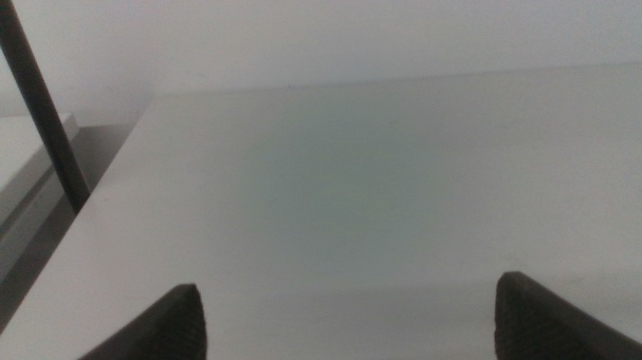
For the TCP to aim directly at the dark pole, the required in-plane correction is 24.6 centimetres to the left and 4.0 centimetres up.
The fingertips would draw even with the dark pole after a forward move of 27.6 centimetres.
